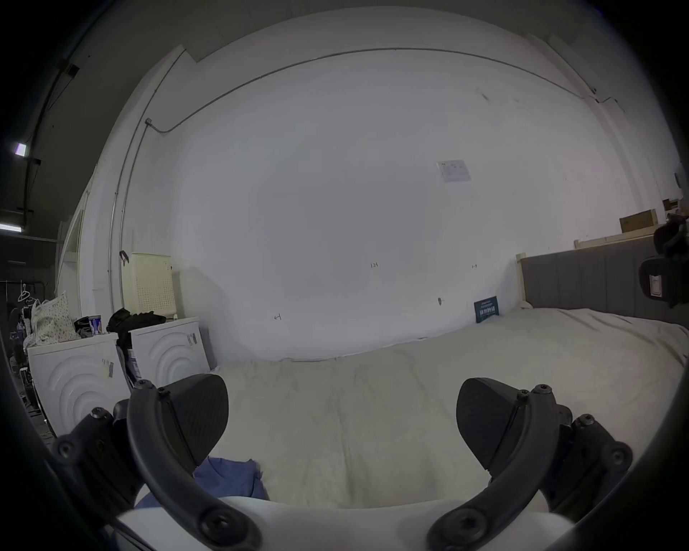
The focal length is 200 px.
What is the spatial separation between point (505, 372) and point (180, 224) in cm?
225.2

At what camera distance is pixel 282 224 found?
4.057ft

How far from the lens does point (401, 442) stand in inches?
13.55

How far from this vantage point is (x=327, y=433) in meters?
0.422

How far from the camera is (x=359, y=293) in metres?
1.168

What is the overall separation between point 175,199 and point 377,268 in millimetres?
1898

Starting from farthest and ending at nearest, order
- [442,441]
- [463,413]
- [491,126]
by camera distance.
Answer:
[491,126] > [442,441] > [463,413]

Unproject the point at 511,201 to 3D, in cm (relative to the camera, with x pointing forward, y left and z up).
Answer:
(106.1, -116.9, 53.1)

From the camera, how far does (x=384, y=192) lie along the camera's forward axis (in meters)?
1.168

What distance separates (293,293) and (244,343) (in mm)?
519

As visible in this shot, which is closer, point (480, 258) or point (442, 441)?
point (442, 441)

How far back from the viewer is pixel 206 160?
1.350 m

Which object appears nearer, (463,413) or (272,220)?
(463,413)

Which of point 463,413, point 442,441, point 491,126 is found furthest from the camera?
point 491,126

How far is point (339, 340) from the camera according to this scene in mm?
1170

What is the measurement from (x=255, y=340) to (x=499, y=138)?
94.07 inches

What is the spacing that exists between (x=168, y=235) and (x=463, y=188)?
240.0 cm

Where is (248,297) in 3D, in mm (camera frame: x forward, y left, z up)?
(1255, 638, -142)

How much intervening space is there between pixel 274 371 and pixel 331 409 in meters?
0.505

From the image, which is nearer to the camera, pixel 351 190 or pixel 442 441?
pixel 442 441

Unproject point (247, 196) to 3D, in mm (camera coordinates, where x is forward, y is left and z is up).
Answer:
(1276, 691, 567)

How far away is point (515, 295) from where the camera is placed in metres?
1.042

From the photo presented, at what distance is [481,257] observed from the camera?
1.088 m
